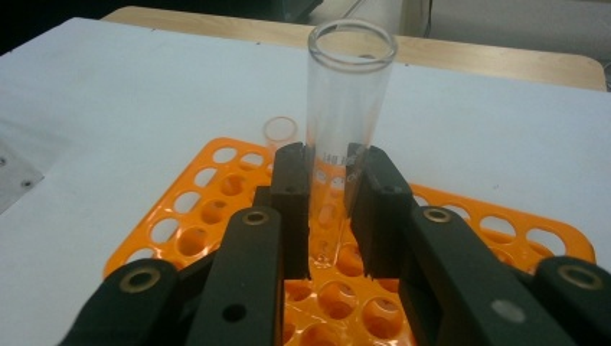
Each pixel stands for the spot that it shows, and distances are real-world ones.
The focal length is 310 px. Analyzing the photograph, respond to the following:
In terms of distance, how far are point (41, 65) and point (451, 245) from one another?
0.601 metres

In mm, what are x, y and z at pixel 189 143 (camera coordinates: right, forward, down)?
(-116, 314, -29)

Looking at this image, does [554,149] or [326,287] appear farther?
[554,149]

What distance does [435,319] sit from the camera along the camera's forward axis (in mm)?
66

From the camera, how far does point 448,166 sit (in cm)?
25.7

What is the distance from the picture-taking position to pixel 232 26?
1.704 ft

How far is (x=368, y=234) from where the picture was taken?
8.3cm

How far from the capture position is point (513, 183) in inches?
9.40

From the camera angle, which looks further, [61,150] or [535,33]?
[535,33]

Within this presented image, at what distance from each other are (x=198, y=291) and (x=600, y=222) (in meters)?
0.266

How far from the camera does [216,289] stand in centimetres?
5.4

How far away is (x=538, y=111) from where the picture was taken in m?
0.286

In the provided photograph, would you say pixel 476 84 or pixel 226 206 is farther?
pixel 476 84

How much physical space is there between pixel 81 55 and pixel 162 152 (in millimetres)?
293

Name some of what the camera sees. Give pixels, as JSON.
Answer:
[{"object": "clear glass test tube", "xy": [346, 108]}]

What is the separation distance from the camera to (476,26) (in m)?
1.562

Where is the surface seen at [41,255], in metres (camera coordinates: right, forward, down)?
(-0.210, 0.247, 0.066)

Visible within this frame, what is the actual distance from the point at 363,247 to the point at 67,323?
0.757 feet
